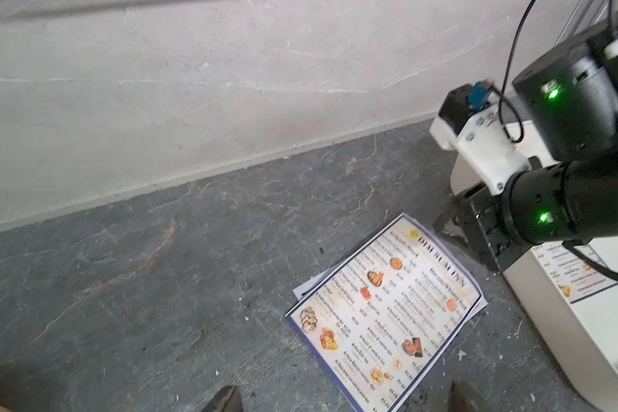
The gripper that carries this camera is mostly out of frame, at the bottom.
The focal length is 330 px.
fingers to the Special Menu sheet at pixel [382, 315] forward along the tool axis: 23.5 centimetres.
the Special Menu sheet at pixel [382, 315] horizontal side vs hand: Right.
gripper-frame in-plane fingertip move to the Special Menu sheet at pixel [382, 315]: Right: 4.5 centimetres and down: 18.0 centimetres.
